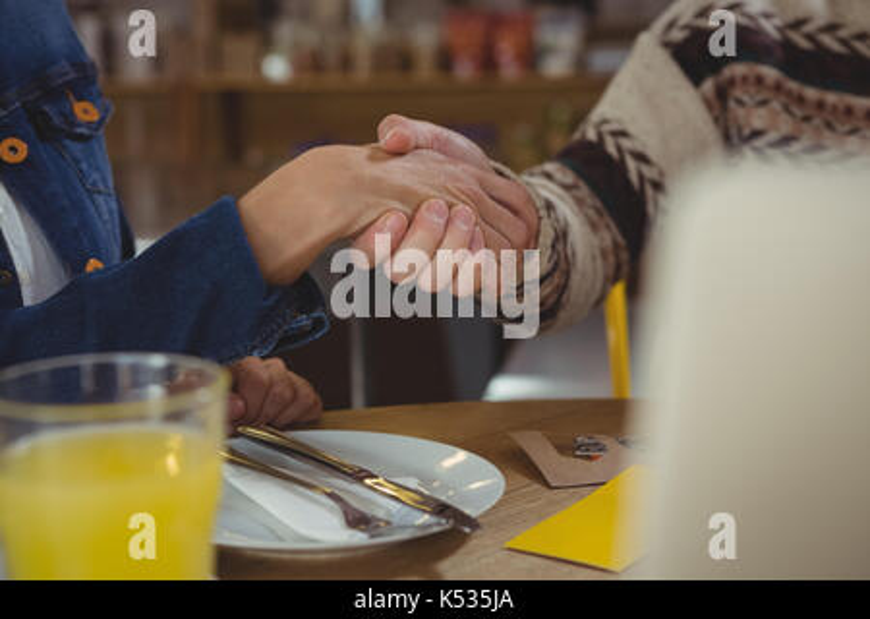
Input: how far the fork seen at (327,492) from the folded napkin seen at (314,505)
Output: 1.7 cm
Input: What is the true 3D distance from the paper card on table seen at (596,527) to the white plate seen at (377,457)?
Output: 20.8 cm
